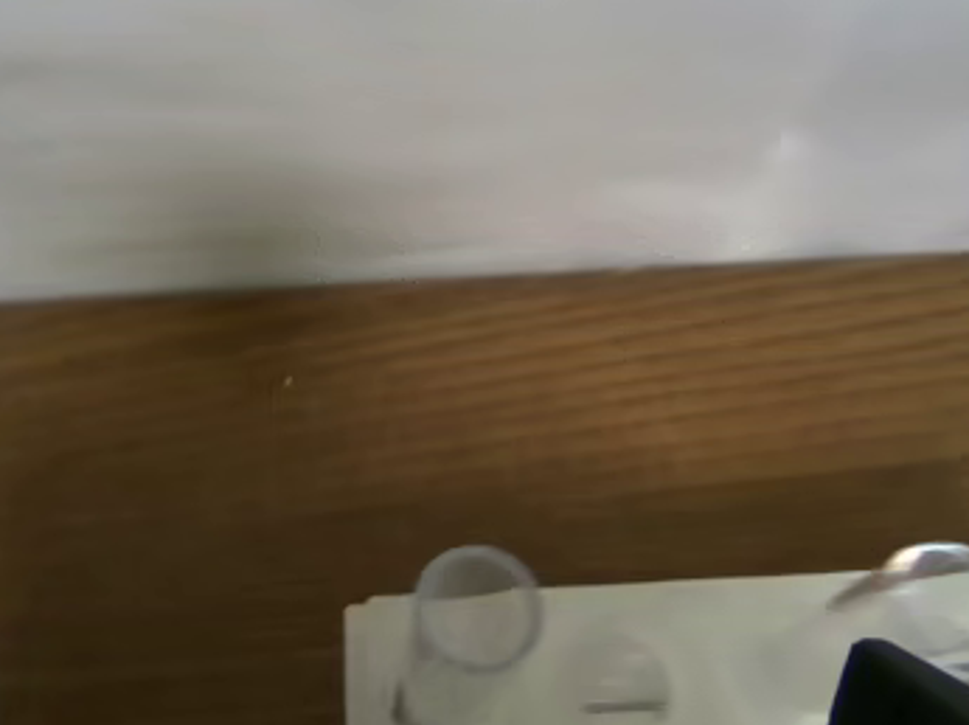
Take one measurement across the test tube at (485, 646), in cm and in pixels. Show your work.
Physical size ≈ 1.9 cm
Endpoints: (412, 633), (525, 654)
Size in pixels = √((525 - 412)² + (654 - 633)²) = 115 px
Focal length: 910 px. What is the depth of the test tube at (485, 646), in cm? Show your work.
Distance from the camera = focal length × physical size / size in pixels = 910 × 1.9 / 115 = 15.0 cm
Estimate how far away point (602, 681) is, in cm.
15.0
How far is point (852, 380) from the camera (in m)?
0.289
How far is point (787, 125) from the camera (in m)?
0.265
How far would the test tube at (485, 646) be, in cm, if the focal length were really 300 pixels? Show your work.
Distance from the camera = focal length × physical size / size in pixels = 300 × 1.9 / 115 = 5.0 cm
